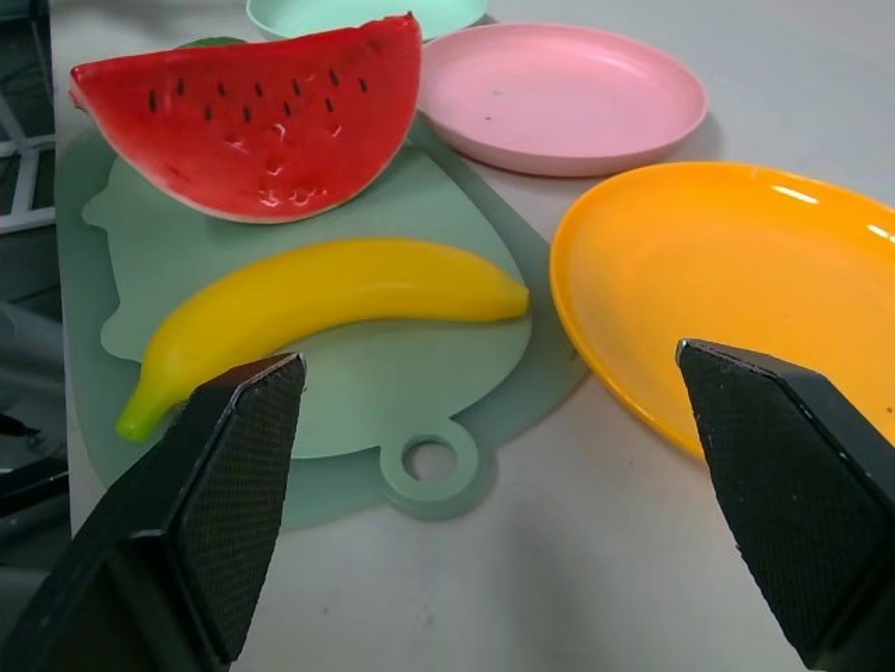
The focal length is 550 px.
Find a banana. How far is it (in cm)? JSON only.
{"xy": [244, 315], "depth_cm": 19.8}
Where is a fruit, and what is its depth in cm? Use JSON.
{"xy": [269, 132], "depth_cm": 25.2}
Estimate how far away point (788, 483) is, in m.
0.070
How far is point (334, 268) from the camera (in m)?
0.211
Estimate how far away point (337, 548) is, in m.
0.171
